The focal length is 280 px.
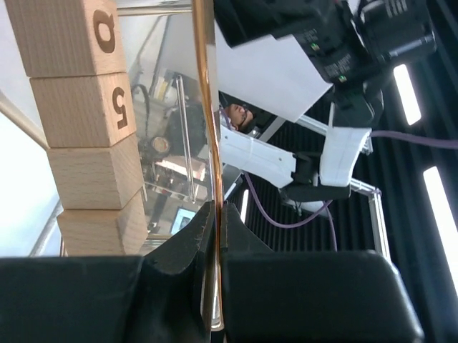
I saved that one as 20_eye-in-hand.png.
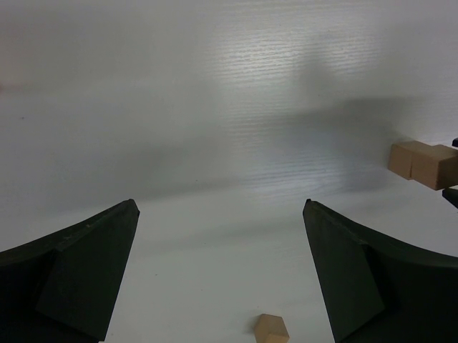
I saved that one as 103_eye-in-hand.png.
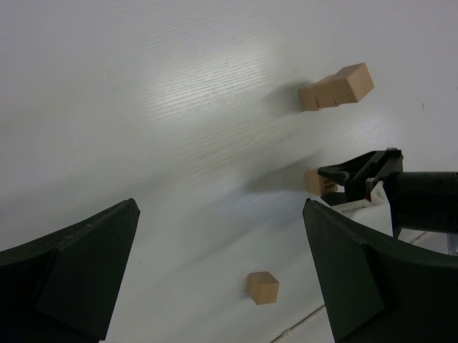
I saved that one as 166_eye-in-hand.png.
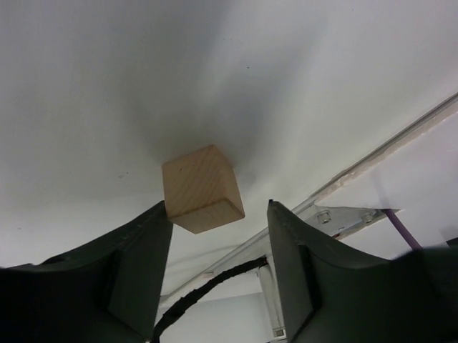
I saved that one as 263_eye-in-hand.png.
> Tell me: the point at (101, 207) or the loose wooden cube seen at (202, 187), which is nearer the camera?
loose wooden cube seen at (202, 187)
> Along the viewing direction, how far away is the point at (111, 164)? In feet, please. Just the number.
0.4
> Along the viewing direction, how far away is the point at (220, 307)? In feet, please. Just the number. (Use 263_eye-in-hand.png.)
2.0
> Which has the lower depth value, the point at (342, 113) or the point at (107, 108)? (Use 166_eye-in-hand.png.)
point at (107, 108)
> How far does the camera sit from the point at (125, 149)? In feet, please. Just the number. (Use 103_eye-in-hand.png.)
0.8
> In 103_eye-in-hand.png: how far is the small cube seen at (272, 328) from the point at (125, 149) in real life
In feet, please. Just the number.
0.9
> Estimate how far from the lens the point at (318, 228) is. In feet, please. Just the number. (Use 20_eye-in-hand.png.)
10.1
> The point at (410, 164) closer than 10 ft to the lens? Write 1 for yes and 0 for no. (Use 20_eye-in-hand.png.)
1
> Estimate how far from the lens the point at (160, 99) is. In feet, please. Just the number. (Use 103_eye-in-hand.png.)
0.8
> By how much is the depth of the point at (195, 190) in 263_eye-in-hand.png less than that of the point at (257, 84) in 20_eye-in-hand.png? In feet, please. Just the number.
2.7
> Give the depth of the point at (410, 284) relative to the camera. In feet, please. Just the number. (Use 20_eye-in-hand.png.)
6.1
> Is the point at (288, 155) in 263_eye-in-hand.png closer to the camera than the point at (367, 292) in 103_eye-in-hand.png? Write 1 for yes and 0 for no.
0
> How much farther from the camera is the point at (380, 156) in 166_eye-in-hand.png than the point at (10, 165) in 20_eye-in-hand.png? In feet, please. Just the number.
0.3
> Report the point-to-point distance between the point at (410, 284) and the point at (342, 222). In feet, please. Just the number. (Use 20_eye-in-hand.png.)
3.1
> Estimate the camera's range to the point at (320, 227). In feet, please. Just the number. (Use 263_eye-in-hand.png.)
0.8
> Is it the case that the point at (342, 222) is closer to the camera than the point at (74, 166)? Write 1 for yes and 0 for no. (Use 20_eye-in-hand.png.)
0
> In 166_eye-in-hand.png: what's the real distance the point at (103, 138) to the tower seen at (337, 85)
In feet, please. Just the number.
0.8
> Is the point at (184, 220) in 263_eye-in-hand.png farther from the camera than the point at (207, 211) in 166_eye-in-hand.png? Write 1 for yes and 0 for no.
0
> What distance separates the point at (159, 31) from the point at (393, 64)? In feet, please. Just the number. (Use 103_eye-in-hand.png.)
0.7
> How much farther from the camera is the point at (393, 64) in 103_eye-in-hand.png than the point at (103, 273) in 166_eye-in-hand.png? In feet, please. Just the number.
0.5
